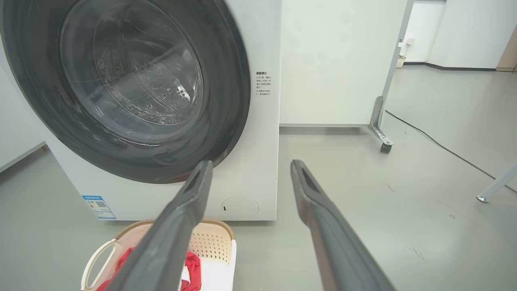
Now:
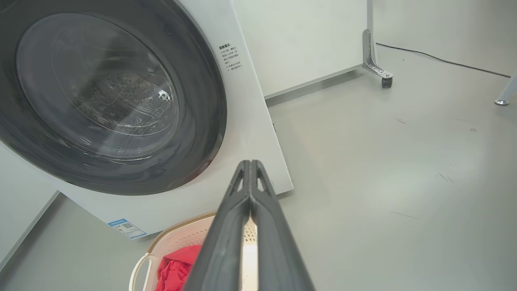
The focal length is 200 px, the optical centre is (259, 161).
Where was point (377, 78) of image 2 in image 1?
[378, 141]
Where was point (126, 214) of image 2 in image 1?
[105, 193]
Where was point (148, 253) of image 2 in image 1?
[115, 239]
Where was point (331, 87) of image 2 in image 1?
[335, 136]
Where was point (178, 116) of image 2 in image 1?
[195, 118]
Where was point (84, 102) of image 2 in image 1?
[108, 74]
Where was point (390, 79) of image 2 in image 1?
[389, 146]
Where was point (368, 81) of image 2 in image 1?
[369, 141]
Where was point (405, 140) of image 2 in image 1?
[390, 206]
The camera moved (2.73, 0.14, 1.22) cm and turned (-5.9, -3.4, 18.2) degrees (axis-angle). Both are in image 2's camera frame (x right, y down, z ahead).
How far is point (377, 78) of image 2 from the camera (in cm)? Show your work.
Same point in image 1: (378, 141)
Lens distortion: small
Corrected for the turn = (378, 141) rotated by (5.9, 3.4, -18.2) degrees = (381, 78)
Parallax in x = 381 - 377 = 4 px, too small to triangulate
Depth by eye: about 96.6 cm
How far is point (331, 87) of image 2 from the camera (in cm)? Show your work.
Same point in image 1: (335, 136)
Lens distortion: small
Corrected for the turn = (335, 136) rotated by (5.9, 3.4, -18.2) degrees = (335, 88)
Parallax in x = 335 - 331 = 4 px, too small to triangulate
Depth by eye: about 104.6 cm
